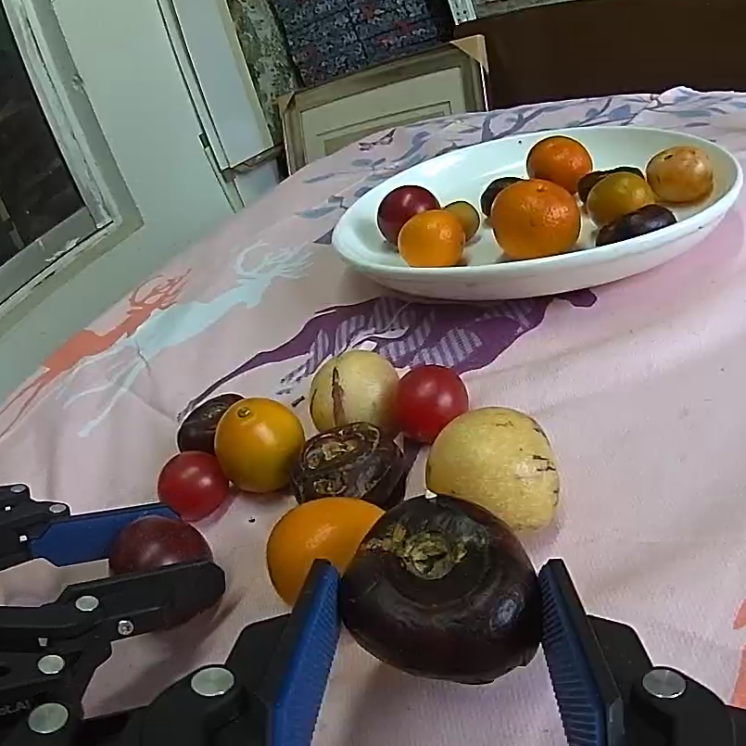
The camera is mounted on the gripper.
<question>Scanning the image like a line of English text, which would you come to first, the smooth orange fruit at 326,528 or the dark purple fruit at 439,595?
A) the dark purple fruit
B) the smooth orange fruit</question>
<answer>B)</answer>
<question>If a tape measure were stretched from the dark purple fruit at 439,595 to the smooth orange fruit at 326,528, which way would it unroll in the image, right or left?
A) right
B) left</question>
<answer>B)</answer>
